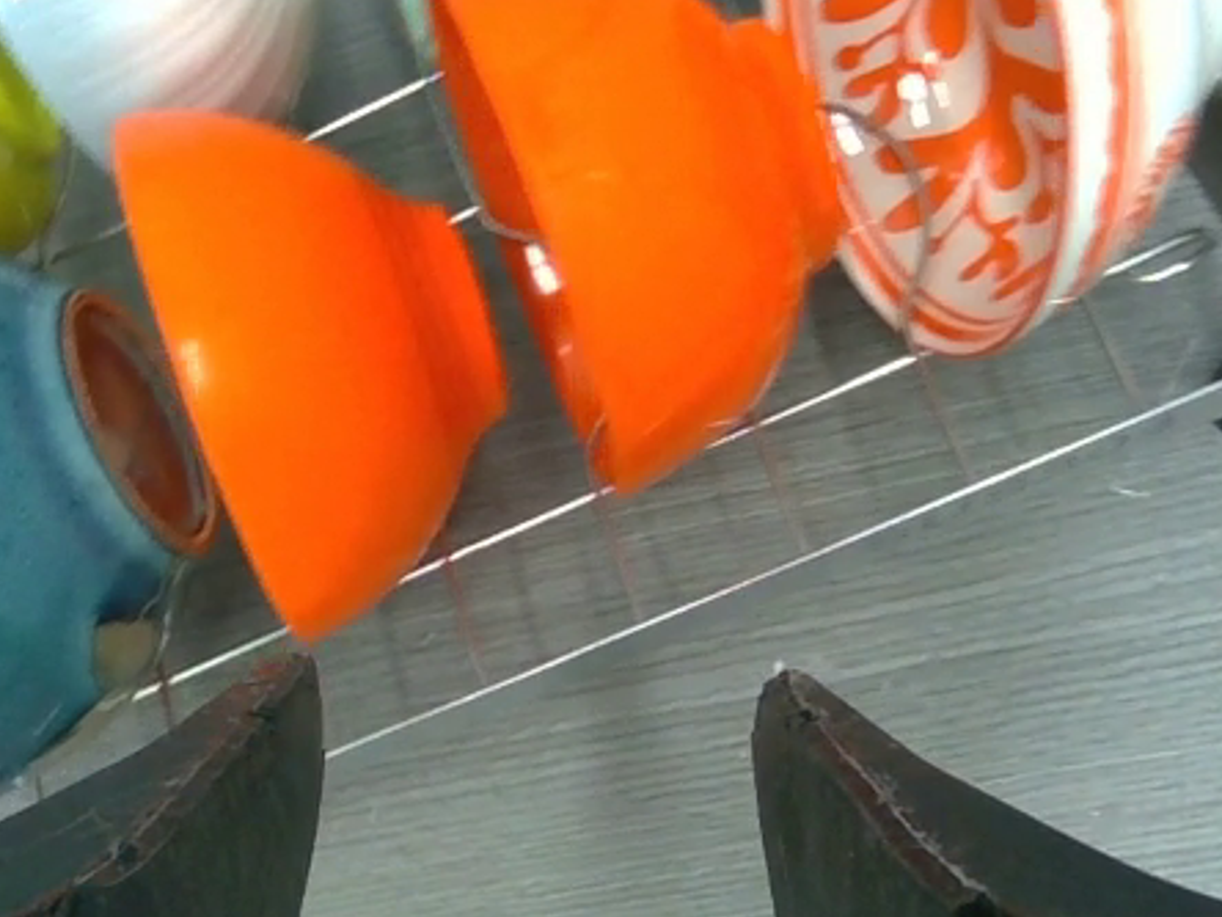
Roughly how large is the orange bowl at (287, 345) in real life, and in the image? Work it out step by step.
True size ≈ 8.8 cm
Edge pixels: (251, 124), (411, 564)
Size in the image = √((411 − 251)² + (564 − 124)²) = 468 px
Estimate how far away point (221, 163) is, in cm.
21.0
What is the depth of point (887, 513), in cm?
30.3
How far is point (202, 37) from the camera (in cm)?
25.0
